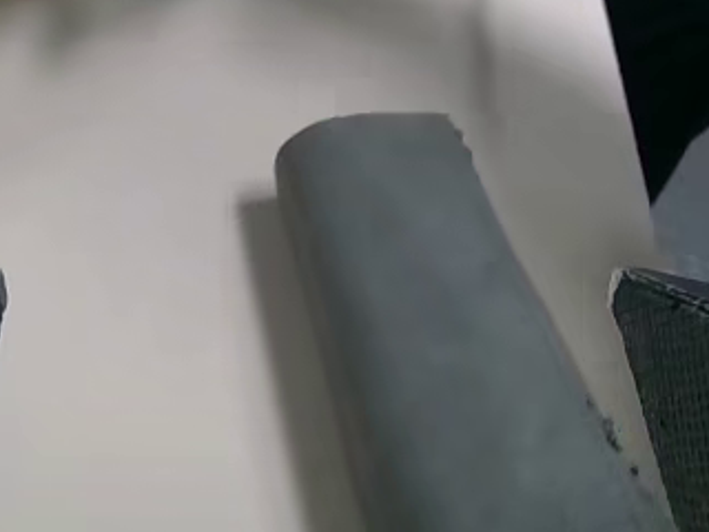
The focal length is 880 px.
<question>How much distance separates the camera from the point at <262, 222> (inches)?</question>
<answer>11.0 inches</answer>
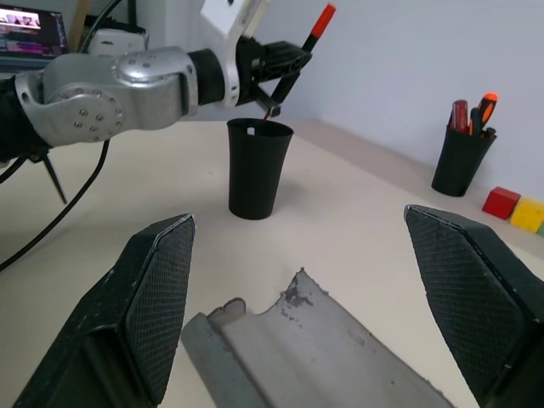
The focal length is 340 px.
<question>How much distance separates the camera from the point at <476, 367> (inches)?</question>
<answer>2.7 inches</answer>
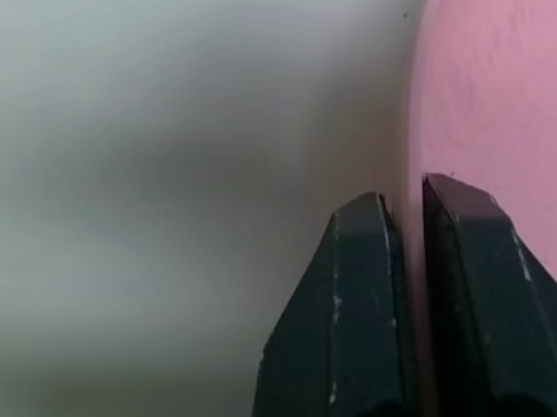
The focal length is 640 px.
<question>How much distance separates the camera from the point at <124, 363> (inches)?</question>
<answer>4.5 inches</answer>
